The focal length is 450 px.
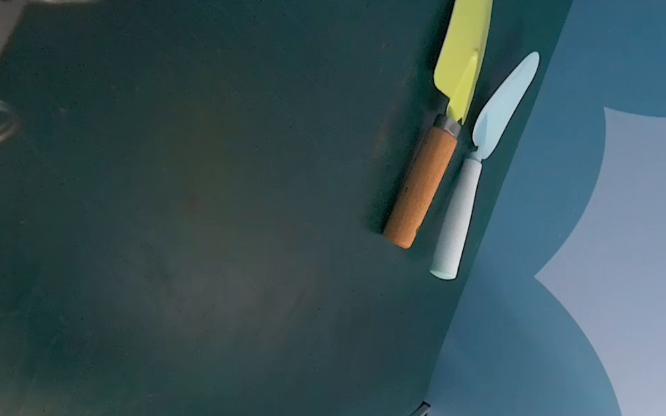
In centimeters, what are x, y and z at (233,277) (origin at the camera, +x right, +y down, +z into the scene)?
(-4.5, 3.3, 22.1)

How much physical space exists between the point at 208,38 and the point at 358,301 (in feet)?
0.675

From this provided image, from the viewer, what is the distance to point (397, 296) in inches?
15.87

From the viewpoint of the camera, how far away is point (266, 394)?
27.6cm

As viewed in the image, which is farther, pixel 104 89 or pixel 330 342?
pixel 330 342

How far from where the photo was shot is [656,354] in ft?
1.634

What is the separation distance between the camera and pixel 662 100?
1.697ft

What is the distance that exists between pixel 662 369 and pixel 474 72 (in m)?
0.449

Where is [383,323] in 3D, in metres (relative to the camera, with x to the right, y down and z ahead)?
(0.046, 0.098, 0.394)

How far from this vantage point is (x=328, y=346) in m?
0.323

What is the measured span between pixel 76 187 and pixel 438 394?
61.0 cm

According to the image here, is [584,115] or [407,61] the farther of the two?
[584,115]

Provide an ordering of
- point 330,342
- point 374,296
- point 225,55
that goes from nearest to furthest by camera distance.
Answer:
point 225,55, point 330,342, point 374,296

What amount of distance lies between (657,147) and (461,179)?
0.966ft

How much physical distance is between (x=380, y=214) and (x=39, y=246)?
209mm

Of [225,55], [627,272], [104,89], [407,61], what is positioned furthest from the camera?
[627,272]

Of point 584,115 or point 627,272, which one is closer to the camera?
point 627,272

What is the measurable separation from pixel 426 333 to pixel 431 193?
0.836 feet

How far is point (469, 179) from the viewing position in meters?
0.408

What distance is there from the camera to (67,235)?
15.8cm

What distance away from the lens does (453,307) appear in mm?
582

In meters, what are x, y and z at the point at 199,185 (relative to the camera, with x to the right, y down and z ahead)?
(-0.050, -0.005, 0.193)

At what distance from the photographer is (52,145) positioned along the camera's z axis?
0.149m
